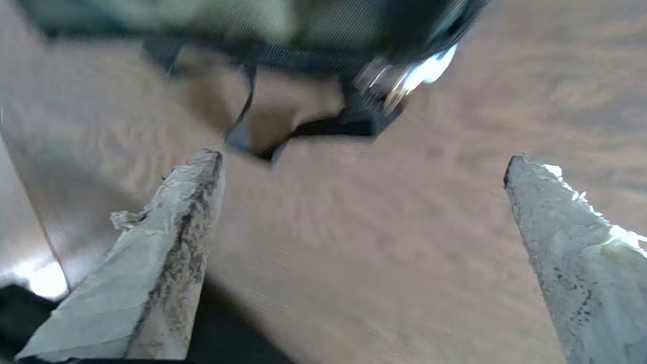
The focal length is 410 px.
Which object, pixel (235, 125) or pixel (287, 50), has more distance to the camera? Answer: Pixel (235, 125).
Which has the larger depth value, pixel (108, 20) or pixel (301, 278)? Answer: Pixel (301, 278).
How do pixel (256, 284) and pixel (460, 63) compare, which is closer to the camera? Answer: Pixel (460, 63).
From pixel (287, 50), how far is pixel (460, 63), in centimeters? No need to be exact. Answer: 18 centimeters.
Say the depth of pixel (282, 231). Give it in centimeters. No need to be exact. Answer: 50 centimeters.
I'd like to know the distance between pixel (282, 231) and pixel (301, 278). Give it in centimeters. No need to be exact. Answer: 7 centimeters.
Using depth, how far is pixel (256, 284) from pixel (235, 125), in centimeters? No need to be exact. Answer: 23 centimeters.
